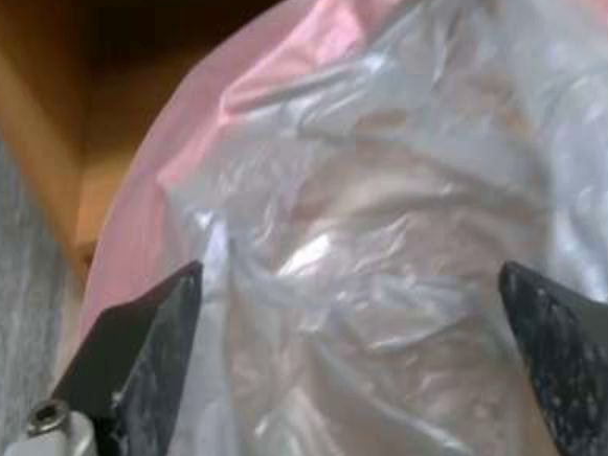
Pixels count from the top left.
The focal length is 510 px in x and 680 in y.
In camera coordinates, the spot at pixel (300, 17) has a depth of 17.6 centimetres.
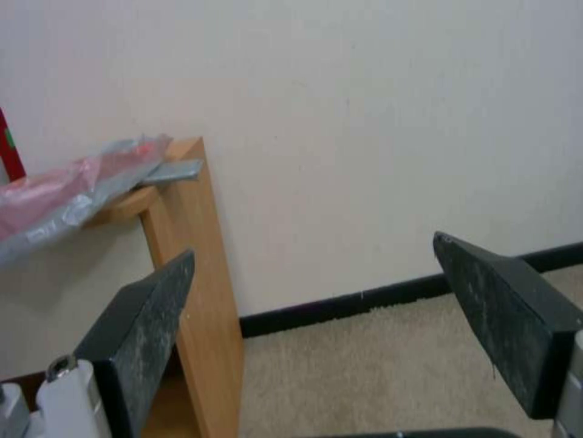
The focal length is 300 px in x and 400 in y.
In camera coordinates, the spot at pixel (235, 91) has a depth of 67.4 centimetres.
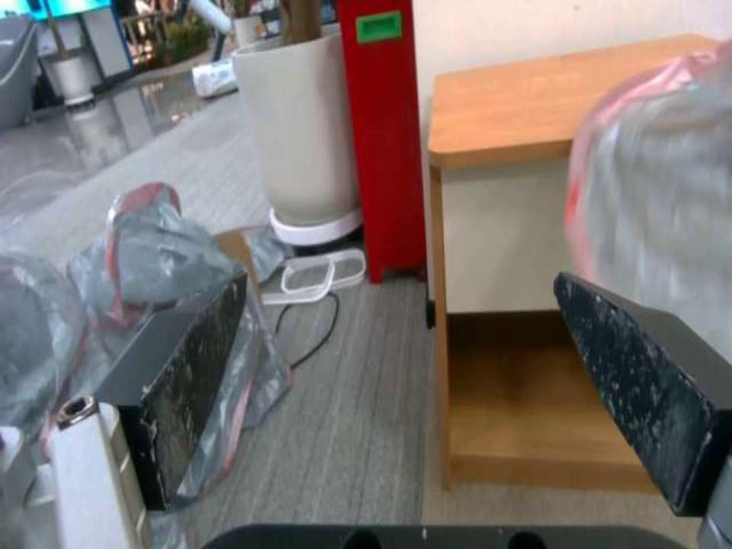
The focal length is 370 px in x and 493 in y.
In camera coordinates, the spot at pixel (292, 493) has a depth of 65.1 centimetres.
